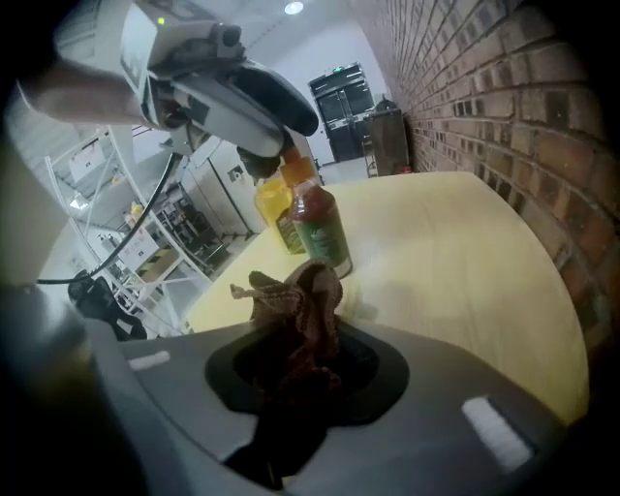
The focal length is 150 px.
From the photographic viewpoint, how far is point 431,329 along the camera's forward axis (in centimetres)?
10.4

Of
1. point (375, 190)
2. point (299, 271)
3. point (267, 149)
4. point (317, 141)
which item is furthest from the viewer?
point (317, 141)

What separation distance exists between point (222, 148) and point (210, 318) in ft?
6.357

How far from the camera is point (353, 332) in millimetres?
73

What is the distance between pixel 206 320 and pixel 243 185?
5.986 ft

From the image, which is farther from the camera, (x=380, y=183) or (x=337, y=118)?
(x=337, y=118)

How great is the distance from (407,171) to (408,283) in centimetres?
148.1

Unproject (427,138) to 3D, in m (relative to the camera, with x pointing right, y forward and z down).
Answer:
(0.805, 0.715, -0.715)

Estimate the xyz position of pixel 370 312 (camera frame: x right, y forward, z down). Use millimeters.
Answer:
(65, 144, 76)

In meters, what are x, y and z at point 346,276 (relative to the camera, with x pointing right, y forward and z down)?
(0.049, 0.194, 0.047)

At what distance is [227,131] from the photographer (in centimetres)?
7.5

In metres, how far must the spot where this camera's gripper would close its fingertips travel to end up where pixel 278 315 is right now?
0.020

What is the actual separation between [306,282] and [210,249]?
2.485m

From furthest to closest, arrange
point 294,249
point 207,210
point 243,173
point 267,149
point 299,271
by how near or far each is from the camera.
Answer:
point 207,210
point 243,173
point 294,249
point 299,271
point 267,149

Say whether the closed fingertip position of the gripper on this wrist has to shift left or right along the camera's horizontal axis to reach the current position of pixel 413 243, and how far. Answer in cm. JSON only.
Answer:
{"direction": "right", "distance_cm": 16.2}

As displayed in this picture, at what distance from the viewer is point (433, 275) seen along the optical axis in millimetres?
144

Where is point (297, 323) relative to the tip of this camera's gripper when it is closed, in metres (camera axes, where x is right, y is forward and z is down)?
(-0.001, -0.022, -0.002)

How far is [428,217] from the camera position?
22.4cm

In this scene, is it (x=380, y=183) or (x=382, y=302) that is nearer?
(x=382, y=302)

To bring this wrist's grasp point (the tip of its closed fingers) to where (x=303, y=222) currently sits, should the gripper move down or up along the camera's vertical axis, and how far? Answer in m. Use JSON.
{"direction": "up", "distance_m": 0.074}

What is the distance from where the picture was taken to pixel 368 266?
0.194m

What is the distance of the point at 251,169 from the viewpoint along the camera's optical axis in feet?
0.352

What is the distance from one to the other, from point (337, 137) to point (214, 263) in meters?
5.241

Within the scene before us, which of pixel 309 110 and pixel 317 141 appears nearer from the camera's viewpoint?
pixel 309 110

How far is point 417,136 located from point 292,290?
171.2 cm

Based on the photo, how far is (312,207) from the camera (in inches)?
5.62

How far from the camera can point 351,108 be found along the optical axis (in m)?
3.620
